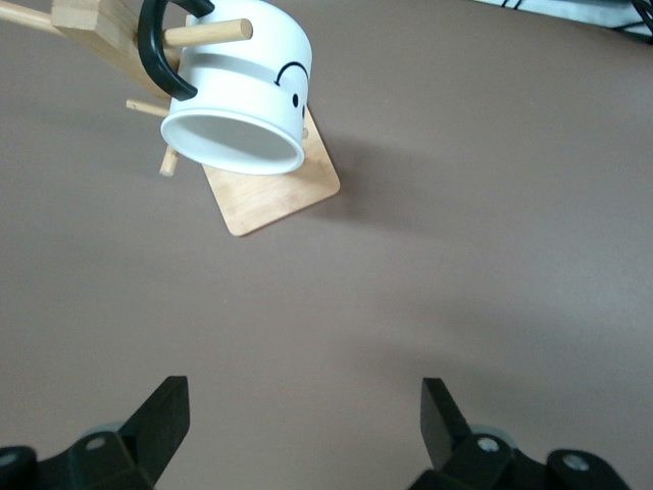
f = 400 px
- pixel (143, 263) camera range: 55 cm
- true distance pixel (143, 263) to pixel (256, 161): 33 cm
- pixel (561, 307) depth: 48 cm
- pixel (361, 104) range from camera: 51 cm
- pixel (361, 232) vs pixel (256, 161) depth delta: 21 cm
